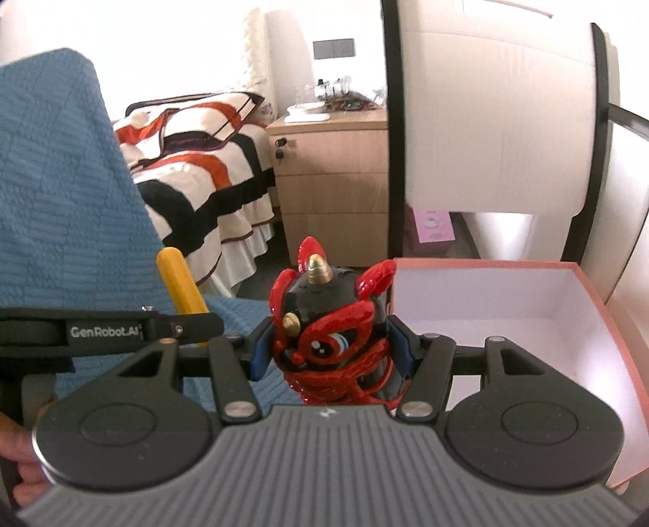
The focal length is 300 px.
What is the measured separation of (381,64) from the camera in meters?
1.083

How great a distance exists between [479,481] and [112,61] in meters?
1.935

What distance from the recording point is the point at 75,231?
1.029 feet

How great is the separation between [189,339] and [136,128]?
1131 mm

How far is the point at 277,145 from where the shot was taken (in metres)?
0.912

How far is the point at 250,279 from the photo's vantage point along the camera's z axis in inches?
47.79

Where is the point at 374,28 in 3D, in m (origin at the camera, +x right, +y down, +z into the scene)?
(0.183, -0.937, 0.991)

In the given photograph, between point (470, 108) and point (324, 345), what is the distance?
1.119ft

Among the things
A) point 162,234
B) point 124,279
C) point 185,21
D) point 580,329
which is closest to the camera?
point 580,329

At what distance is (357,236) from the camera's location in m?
1.091

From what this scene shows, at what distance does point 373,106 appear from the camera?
0.997 m

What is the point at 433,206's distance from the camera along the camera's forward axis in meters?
0.385

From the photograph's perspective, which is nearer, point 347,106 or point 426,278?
point 426,278

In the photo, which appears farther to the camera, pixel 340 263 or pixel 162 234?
pixel 340 263

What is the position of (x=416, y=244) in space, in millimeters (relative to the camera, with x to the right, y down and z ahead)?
(349, -34, 1182)

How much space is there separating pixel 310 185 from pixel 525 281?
75.7cm

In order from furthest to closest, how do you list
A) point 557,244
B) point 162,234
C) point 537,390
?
1. point 162,234
2. point 557,244
3. point 537,390

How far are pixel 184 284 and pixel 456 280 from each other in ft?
1.173

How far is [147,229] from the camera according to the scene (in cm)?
45.4

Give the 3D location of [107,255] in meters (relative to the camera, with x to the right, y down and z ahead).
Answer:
(-0.345, 0.004, 0.372)

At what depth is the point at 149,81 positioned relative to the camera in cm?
109.7

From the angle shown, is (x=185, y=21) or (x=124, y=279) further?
(x=185, y=21)

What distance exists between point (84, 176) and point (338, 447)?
0.483 metres
